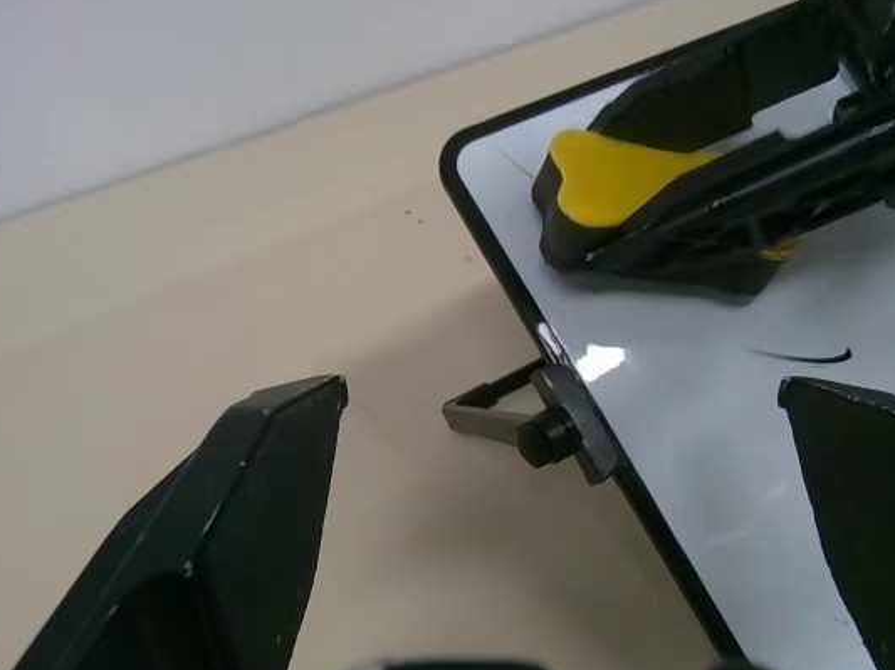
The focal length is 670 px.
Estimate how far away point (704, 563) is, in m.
0.170
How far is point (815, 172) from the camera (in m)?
0.136
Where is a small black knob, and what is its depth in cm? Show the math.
Location: (548, 439)
Opposite edges: (523, 454), (572, 423)
Apparent span = √((572 - 523)² + (454 - 423)²) = 58 px
Actual span ≈ 1.5 cm
Distance from the camera = focal length × actual span / apparent span = 670 × 1.5 / 58 = 17.3 cm
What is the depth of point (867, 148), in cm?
13.4
